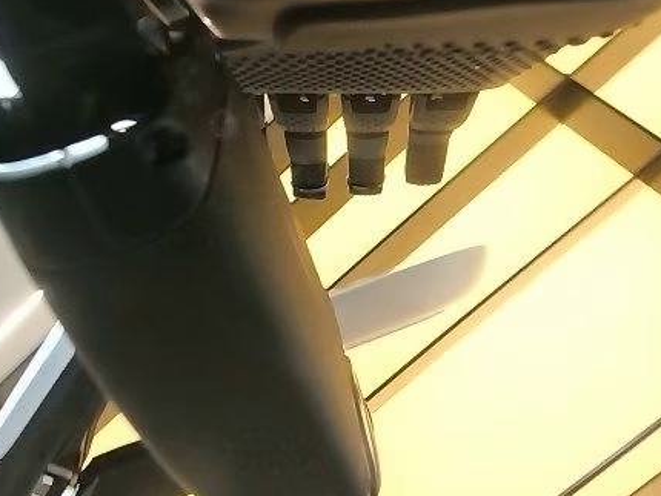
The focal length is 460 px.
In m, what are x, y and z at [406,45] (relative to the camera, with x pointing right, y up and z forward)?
(0.010, 0.028, 0.064)

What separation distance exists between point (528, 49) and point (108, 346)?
2.78 inches

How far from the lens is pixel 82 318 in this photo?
0.060 meters

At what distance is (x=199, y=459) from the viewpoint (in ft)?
0.241

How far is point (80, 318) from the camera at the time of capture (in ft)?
0.196

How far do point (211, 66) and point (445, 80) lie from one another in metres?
0.040

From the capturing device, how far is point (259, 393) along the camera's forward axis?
69mm

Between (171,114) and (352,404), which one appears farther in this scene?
(352,404)

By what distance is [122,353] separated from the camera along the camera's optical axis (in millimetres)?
62

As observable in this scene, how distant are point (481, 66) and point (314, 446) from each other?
0.219 ft

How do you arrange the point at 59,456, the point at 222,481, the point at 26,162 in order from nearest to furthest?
the point at 26,162
the point at 222,481
the point at 59,456

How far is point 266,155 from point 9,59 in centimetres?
3.2

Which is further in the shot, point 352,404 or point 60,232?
point 352,404

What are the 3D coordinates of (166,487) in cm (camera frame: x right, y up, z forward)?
(-10.9, -15.9, 29.9)

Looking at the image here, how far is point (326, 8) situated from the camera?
0.054 meters

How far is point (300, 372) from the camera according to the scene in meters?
0.070

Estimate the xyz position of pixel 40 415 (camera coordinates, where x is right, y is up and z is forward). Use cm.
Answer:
(-17.0, -9.8, 26.4)

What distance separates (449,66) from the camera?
0.238ft

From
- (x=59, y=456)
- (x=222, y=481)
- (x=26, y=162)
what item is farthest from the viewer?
(x=59, y=456)

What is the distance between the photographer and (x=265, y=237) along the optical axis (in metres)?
0.063

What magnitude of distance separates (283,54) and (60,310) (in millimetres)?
47

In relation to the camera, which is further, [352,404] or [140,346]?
[352,404]

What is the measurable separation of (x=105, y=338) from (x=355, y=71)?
2.15 inches
